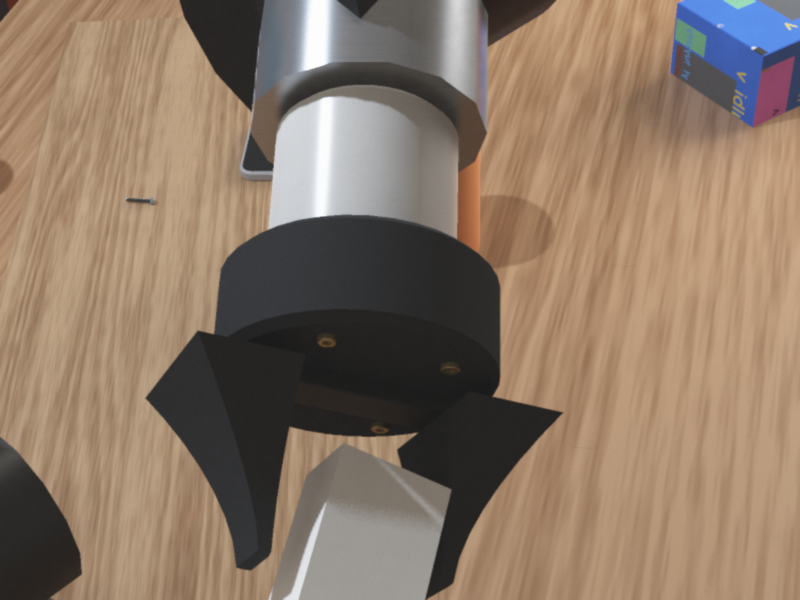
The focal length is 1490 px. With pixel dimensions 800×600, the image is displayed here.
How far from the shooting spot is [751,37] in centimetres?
111.1

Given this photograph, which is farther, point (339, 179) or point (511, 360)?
point (511, 360)

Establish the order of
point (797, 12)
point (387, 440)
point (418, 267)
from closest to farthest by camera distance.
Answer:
1. point (418, 267)
2. point (387, 440)
3. point (797, 12)

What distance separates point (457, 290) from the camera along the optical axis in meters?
0.373

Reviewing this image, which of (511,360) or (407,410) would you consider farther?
(511,360)

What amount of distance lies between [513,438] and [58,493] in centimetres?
55.4

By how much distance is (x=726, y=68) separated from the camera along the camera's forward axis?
113.4 centimetres

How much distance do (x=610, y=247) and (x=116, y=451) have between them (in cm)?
36.8

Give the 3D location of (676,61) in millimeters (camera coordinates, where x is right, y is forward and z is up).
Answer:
(220, 1182, 189)

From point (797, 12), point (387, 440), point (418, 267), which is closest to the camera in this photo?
point (418, 267)

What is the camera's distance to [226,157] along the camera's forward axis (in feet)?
3.704

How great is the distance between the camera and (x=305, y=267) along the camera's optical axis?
1.205ft

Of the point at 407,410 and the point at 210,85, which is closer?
the point at 407,410

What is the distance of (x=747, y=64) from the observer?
111.1cm

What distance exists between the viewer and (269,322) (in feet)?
1.199

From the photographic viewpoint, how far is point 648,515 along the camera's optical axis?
2.804 feet

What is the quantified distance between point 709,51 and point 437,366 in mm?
822

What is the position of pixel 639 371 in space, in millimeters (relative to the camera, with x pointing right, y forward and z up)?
(152, 943, -45)

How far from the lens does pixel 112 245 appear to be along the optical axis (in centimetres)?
105.4

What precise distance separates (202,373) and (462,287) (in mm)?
69

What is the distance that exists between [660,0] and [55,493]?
694mm

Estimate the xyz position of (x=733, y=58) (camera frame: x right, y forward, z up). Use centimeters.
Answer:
(25.1, 112.2, 18.2)

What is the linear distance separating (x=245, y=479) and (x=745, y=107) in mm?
853
